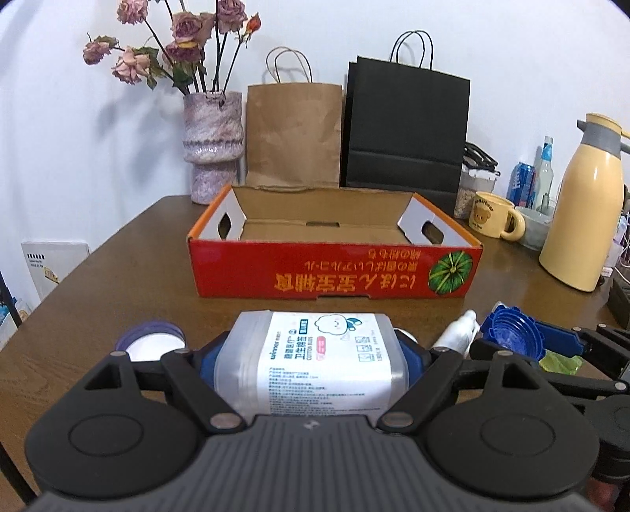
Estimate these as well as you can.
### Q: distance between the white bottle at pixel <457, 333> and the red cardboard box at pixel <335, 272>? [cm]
The distance is about 13.5cm.

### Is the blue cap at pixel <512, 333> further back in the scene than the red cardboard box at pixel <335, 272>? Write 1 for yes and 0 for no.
0

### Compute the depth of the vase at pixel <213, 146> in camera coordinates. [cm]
Around 52.2cm.

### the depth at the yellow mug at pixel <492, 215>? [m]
Approximately 0.524m.

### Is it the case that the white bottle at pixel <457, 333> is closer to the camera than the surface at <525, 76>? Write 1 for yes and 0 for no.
1

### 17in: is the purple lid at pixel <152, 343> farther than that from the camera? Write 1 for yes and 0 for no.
0

